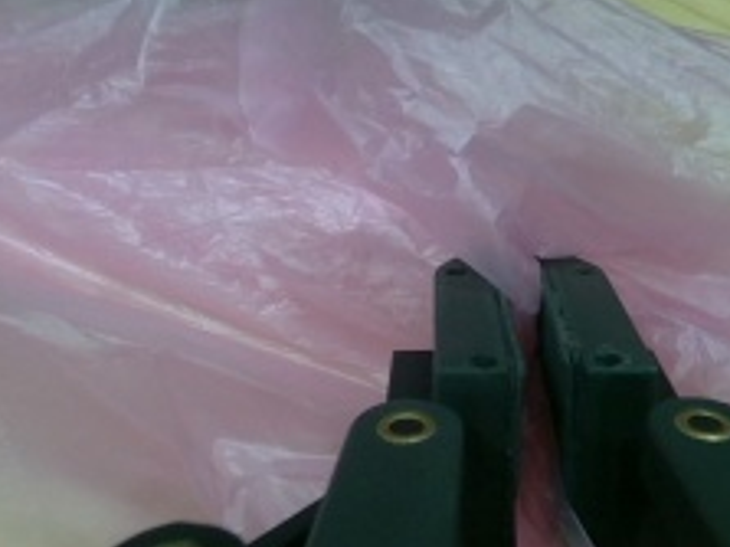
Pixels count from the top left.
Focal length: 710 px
the spot at pixel (443, 14) camera depth:
15 cm.
the spot at pixel (407, 250) camera range:
11 cm.
the spot at pixel (587, 50) camera distance:
14 cm.
depth excess of the spot at pixel (531, 116) over the spot at pixel (590, 470):
5 cm.
lens-to-spot at pixel (178, 306) distance:
11 cm.
true distance the spot at pixel (371, 302) to the spot at pixel (178, 306):
3 cm.
